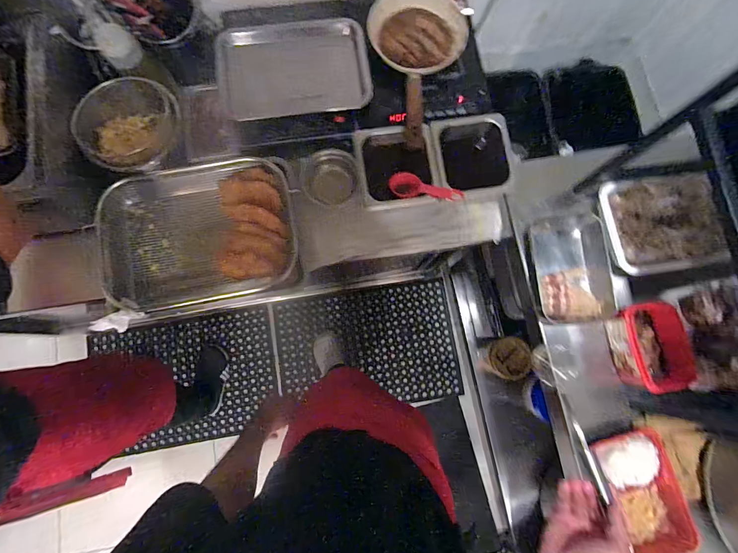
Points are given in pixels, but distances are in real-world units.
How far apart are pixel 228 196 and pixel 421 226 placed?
1.313 ft

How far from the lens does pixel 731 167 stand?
514 mm

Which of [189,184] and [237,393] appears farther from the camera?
[237,393]

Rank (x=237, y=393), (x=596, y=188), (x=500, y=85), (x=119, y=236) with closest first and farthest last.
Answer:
(x=119, y=236) < (x=596, y=188) < (x=237, y=393) < (x=500, y=85)

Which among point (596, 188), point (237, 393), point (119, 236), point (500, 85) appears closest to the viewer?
point (119, 236)

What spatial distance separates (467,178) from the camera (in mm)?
820

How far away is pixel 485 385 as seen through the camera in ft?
4.646

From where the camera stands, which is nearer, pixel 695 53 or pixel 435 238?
pixel 435 238

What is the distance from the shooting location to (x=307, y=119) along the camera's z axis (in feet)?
2.464

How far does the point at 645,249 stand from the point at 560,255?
20.2 centimetres

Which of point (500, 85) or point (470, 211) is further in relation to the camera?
point (500, 85)

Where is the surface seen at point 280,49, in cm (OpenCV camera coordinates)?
(-19.5, -50.1, 78.4)

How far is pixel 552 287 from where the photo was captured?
77.6cm

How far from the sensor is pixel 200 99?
29.45 inches

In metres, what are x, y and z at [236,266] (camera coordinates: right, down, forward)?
(-0.265, -0.020, 0.703)

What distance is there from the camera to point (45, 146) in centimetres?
60.8

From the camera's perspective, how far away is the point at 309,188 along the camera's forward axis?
2.516 feet

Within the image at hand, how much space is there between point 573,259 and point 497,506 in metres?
1.195

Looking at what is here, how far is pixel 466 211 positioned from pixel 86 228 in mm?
766

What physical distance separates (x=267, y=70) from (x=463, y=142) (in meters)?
0.464

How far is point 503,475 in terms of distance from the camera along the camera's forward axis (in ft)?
4.506

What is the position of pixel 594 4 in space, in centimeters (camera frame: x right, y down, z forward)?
(66.2, -80.1, 106.3)

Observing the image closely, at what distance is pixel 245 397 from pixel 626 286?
958 millimetres
